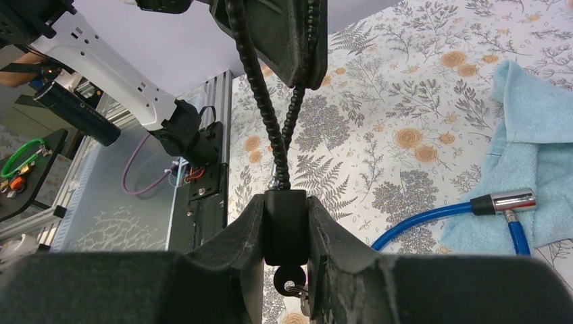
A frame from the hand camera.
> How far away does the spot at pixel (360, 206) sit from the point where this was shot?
About 0.434 m
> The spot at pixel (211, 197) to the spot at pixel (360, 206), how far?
About 0.291 m
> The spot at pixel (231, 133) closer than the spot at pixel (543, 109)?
No
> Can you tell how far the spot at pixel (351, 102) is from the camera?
About 0.556 m
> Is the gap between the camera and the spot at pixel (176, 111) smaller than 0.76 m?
Yes
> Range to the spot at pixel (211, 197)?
About 0.571 m
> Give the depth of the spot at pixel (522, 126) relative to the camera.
About 0.351 m
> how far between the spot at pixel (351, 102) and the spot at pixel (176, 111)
About 0.324 m
